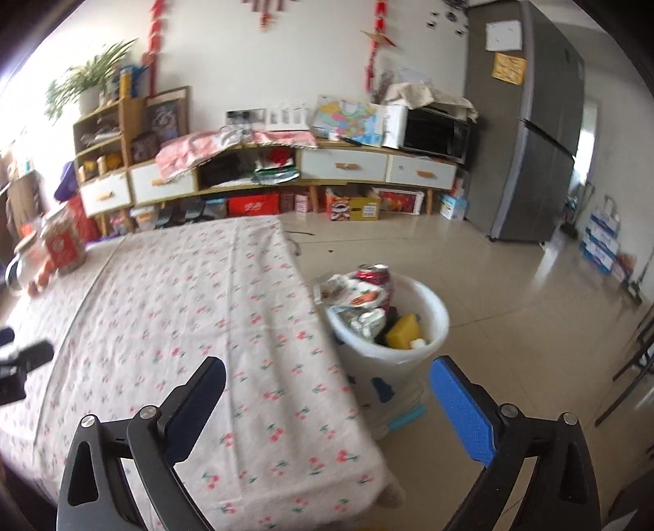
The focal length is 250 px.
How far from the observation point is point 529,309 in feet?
2.750

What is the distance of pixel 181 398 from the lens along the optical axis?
0.071 m

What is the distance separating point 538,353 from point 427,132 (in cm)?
119.6

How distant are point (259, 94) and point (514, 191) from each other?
1.533 meters

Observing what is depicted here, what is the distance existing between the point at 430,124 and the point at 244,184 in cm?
104.1

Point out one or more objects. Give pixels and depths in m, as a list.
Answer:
- snack wrapper (354, 292): 0.361 m
- yellow block (403, 331): 0.362 m
- red can (374, 275): 0.373 m
- white bin (440, 323): 0.352 m

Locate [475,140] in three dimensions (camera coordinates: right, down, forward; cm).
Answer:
(95.2, -95.1, 122.5)

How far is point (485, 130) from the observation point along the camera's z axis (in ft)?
3.669

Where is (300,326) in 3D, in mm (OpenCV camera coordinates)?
(-35, 48, 308)

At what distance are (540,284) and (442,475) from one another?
1.167 meters

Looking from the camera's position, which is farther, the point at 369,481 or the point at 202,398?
the point at 369,481

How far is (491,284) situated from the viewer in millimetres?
964

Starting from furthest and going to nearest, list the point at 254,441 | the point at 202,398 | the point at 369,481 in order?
the point at 254,441 → the point at 369,481 → the point at 202,398

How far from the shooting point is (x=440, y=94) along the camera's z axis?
932mm

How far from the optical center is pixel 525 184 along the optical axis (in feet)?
3.470

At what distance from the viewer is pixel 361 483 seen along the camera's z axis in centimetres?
16.2

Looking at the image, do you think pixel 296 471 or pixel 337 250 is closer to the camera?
pixel 296 471

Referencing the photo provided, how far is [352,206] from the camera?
4.169 ft
